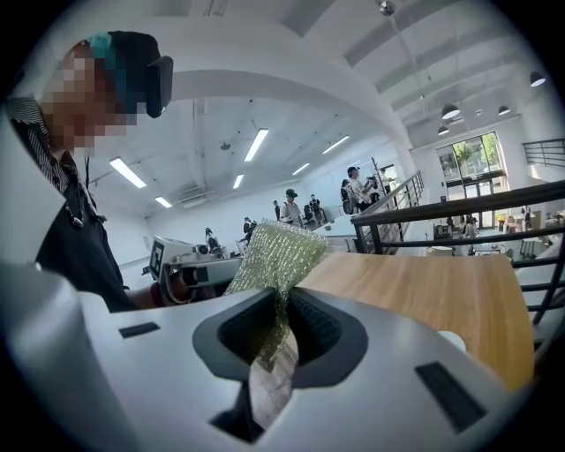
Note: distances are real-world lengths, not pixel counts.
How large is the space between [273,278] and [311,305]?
4.8 centimetres

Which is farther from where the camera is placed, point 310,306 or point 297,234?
point 297,234

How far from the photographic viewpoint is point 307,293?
8.9cm

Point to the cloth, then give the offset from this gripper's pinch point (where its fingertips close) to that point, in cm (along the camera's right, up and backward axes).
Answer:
(277, 257), offset (0.1, 2.2, -1.3)

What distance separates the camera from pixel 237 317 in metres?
0.06

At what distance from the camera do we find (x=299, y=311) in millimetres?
85

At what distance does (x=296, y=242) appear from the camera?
0.391ft

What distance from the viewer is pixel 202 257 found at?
21.0cm

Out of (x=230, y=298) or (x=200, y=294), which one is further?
(x=200, y=294)

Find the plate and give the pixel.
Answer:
(453,340)

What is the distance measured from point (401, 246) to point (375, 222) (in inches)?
11.24

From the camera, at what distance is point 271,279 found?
11.4 centimetres

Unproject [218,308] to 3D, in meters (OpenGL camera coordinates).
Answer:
(-0.037, -0.048, -0.063)

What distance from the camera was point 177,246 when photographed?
17.8cm

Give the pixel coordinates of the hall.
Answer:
(353,191)

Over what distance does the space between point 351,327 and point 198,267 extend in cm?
17.2

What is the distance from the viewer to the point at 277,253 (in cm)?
12.1

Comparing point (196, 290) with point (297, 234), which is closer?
point (297, 234)

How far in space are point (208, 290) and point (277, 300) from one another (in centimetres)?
11.5

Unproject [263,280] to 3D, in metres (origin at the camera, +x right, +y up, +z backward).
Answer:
(-0.019, -0.053, -0.117)
